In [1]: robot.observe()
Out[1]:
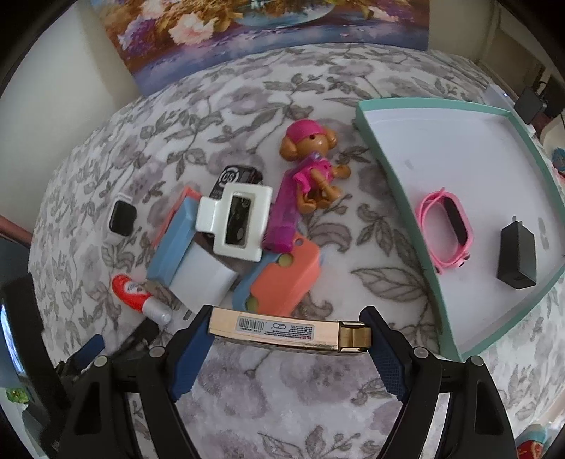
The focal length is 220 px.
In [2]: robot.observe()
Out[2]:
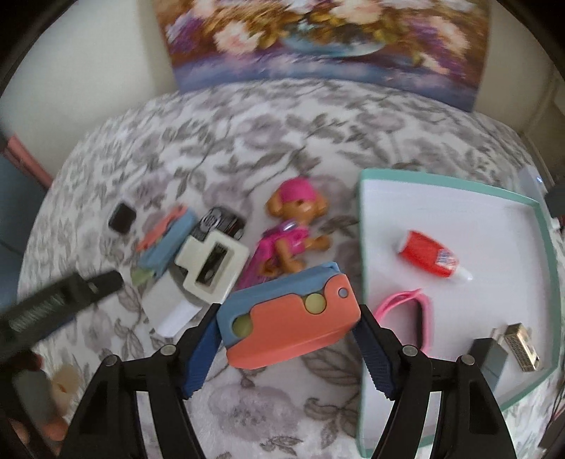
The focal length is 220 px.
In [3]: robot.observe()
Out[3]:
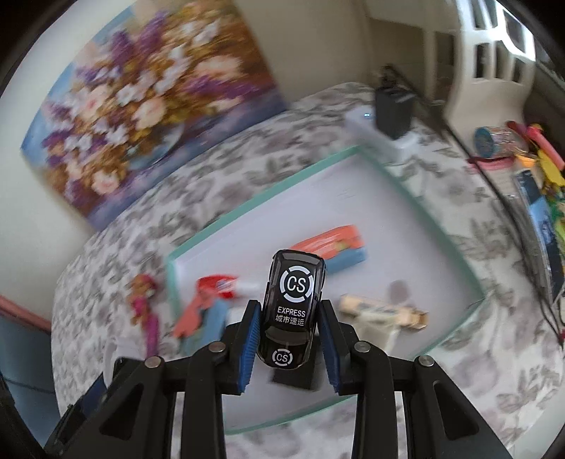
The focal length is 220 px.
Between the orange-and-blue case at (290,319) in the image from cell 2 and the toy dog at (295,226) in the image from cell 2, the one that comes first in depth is the orange-and-blue case.
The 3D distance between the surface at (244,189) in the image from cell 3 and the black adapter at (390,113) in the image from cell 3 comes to 228 mm.
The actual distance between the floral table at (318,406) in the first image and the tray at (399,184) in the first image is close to 174 mm.
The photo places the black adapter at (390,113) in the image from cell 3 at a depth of 199 mm.
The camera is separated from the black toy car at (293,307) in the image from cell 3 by 108 mm.
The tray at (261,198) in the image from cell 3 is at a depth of 256 mm.
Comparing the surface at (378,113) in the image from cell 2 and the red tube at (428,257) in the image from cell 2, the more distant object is the surface at (378,113) in the image from cell 2.
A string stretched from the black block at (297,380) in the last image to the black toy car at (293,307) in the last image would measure 91 mm.
